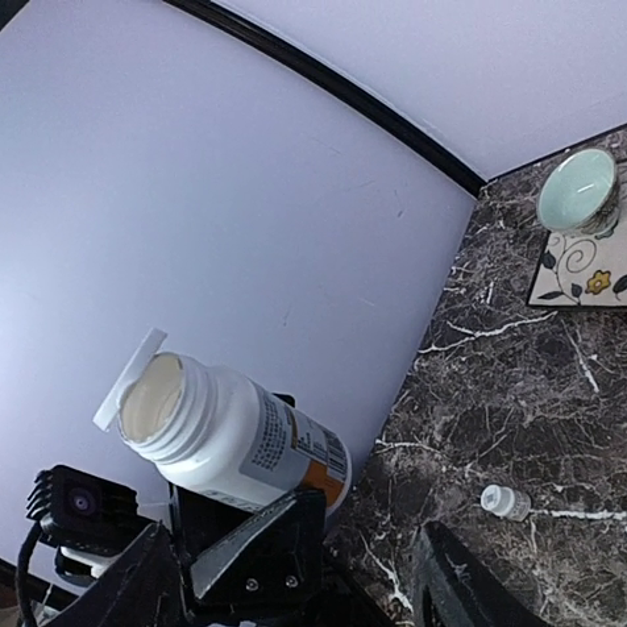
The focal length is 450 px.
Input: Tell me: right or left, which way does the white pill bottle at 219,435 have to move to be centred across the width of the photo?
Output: right
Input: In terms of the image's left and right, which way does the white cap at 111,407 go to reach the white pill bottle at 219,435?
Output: right
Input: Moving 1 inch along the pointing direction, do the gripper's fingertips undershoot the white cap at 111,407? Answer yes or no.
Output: Yes.
